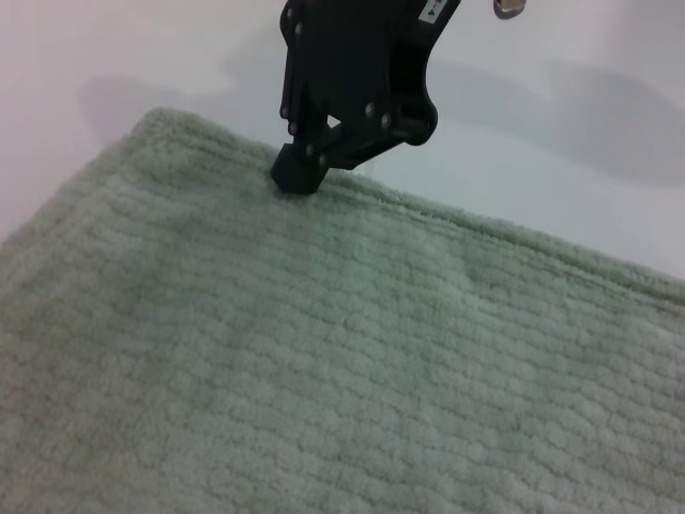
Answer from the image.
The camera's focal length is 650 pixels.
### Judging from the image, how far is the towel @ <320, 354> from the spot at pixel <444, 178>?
5.5 in

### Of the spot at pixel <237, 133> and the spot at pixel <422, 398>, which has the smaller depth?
The spot at pixel <422, 398>

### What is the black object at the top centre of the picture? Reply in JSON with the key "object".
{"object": "robot gripper"}

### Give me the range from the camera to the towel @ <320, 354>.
9.8 in

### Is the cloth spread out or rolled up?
Spread out

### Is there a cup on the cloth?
No, there is no cup on the cloth.

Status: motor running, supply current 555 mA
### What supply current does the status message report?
The status message reports a supply current of 555 mA.

